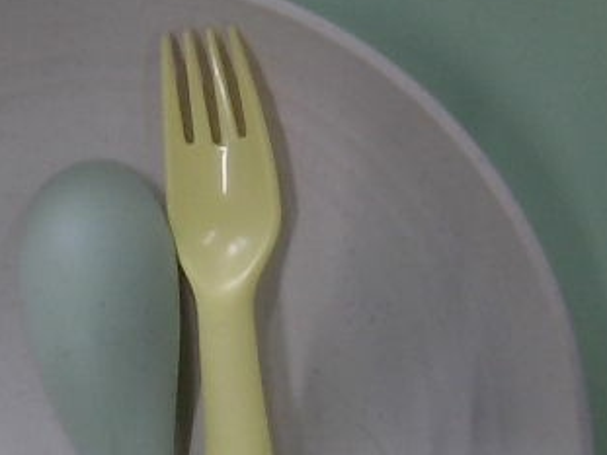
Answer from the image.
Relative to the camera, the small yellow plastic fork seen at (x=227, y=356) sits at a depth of 19 centimetres.
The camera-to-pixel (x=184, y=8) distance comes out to 19 centimetres.
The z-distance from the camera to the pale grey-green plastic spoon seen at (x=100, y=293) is 19 centimetres.
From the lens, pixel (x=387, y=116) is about 19 centimetres away.
